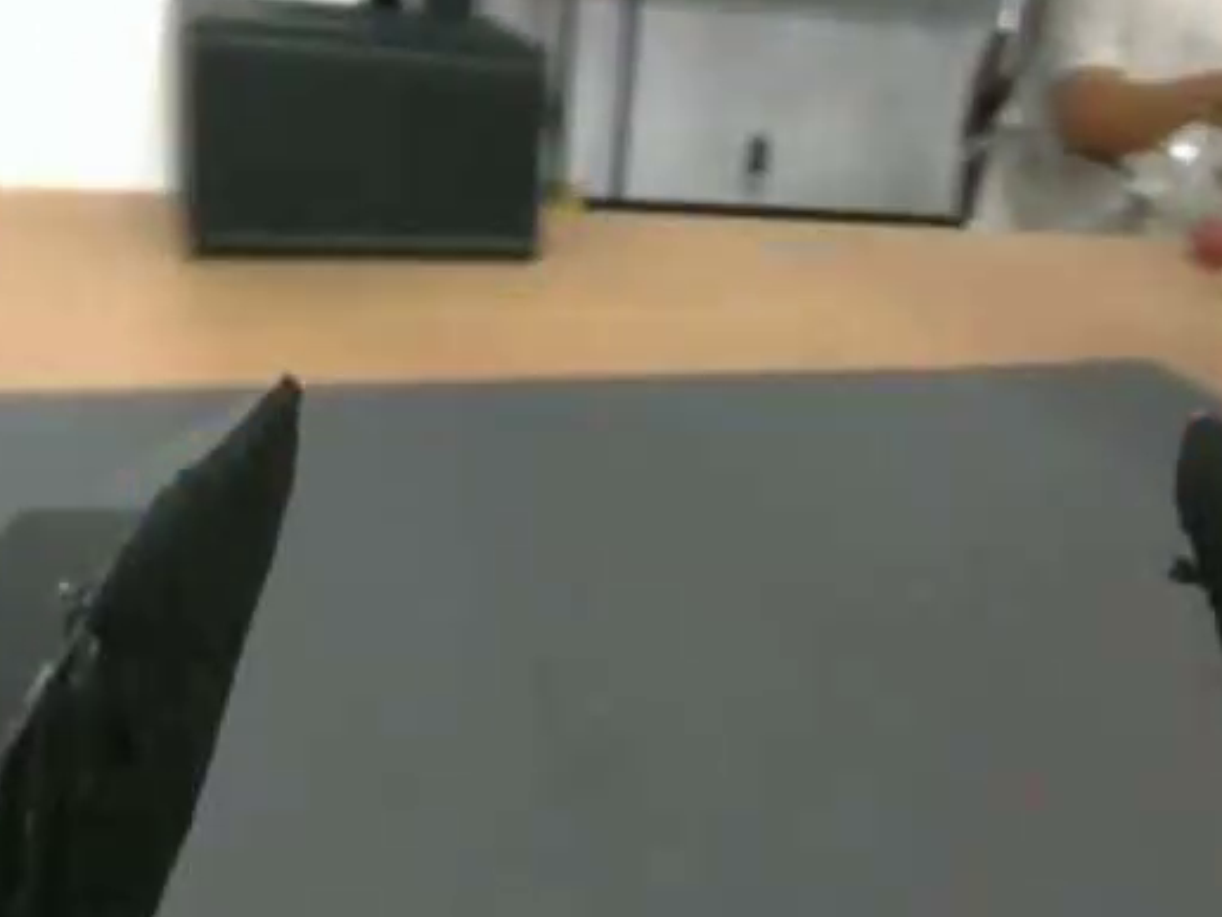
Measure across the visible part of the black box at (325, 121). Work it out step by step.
Physical span: about 19.7 cm
Edge pixels: (173, 120), (540, 124)
Apparent span = sqrt((540 - 173)^2 + (124 - 120)^2) = 367 px
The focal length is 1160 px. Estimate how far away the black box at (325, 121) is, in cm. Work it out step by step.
Distance from the camera = focal length * physical span / apparent span = 1160 * 19.7 / 367 = 62.3 cm
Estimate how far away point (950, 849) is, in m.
0.321
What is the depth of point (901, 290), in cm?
75.9
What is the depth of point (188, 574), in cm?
10.9
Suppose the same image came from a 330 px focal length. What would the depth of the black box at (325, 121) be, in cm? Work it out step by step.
Distance from the camera = focal length * physical span / apparent span = 330 * 19.7 / 367 = 17.7 cm
